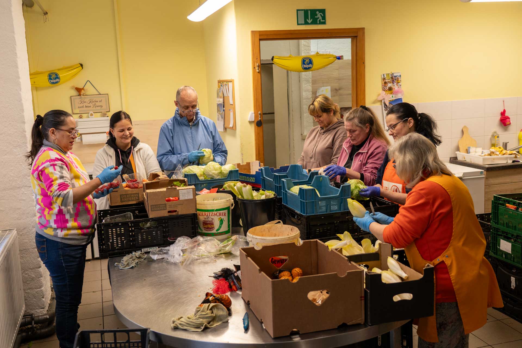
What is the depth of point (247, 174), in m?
3.562
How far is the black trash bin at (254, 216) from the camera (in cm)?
287.3
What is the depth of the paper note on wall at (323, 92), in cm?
703.5
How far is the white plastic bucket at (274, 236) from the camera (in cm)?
244.3
